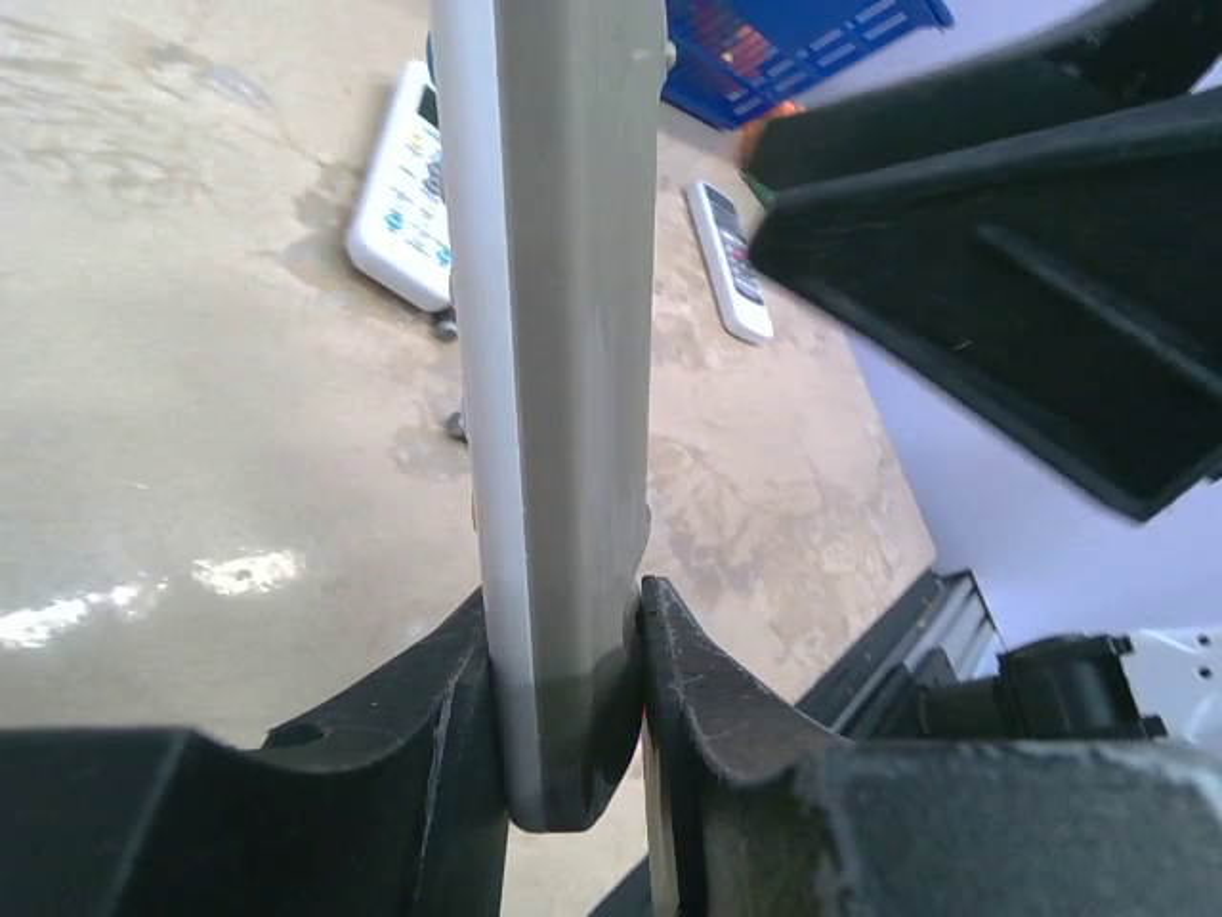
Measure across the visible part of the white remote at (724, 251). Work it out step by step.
Physical size ≈ 13.5 cm
Endpoints: (703, 182), (753, 342)
Apparent size = √((753 - 703)² + (342 - 182)²) = 168 px
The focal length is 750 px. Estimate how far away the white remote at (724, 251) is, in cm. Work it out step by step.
Distance = focal length × physical size / apparent size = 750 × 13.5 / 168 = 60.3 cm
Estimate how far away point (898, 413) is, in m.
0.79
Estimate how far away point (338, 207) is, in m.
0.31
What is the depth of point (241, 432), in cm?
24.0
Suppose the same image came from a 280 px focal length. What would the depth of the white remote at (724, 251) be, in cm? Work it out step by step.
Distance = focal length × physical size / apparent size = 280 × 13.5 / 168 = 22.5 cm
